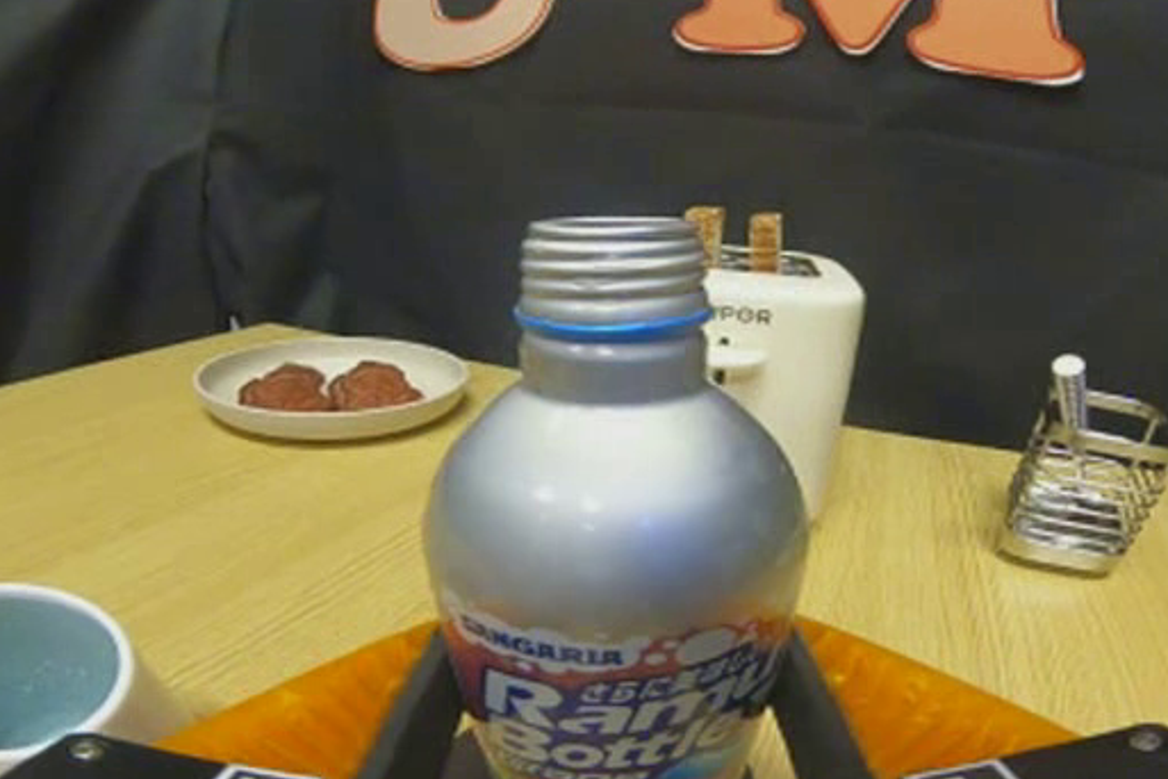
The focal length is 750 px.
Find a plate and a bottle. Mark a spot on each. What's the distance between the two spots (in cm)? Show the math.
Plate: at (429, 367), depth ≈ 55.5 cm
Bottle: at (622, 511), depth ≈ 10.0 cm
Difference in the image plane ≈ 13.6 cm
Depth difference = 55.5 − 10.0 = 45.5 cm
Distance = √(difference in the image plane² + depth difference²) = √(13.6² + 45.5²) = 47.5 cm
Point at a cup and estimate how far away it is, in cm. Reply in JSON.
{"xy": [3, 670], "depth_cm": 13.2}
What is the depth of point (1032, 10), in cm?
44.3
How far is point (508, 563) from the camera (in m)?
0.10
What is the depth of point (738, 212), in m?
0.61
